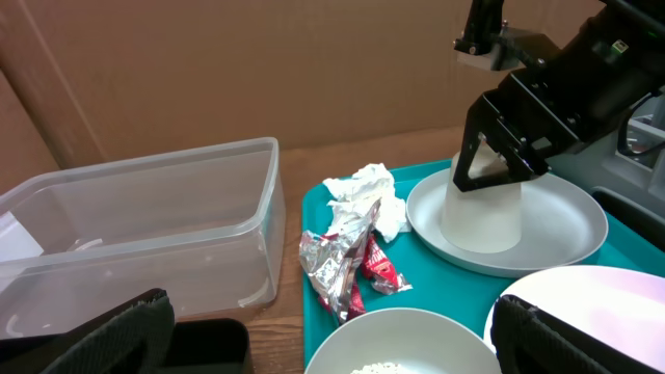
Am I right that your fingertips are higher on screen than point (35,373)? yes
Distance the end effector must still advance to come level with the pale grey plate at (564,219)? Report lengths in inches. 8.9 in
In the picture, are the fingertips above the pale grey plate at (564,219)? no
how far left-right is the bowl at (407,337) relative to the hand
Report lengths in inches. right: 2.0 in
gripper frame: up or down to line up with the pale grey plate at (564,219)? down
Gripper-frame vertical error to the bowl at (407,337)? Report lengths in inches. down: 4.7 in
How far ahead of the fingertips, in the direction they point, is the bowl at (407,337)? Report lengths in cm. 9.0 cm
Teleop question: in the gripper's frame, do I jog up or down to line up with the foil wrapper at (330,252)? down
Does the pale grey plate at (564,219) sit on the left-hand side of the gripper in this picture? no
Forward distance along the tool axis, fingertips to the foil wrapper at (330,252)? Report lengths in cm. 16.8 cm
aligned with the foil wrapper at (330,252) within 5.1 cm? no
